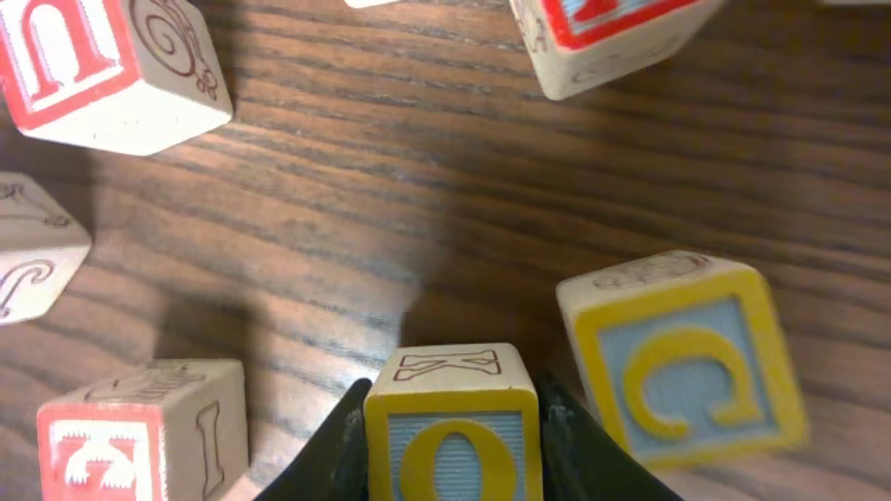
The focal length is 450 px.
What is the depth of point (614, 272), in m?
0.10
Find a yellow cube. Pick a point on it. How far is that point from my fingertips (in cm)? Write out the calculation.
Where the fingertips would meet: at (440, 414), depth ≈ 9.5 cm
Yellow cube: at (678, 345), depth ≈ 7.2 cm
Forward = object depth - fingertip depth = 7.2 - 9.5 = -2.3 cm
Right of the fingertips ≈ 3.8 cm
Down from the fingertips ≈ -1.9 cm
Total distance = sqrt(forward^2 + right^2 + down^2) = sqrt((-2.3)^2 + 3.8^2 + (-1.9)^2) = 4.8 cm
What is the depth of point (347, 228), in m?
0.11
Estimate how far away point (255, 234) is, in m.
0.12
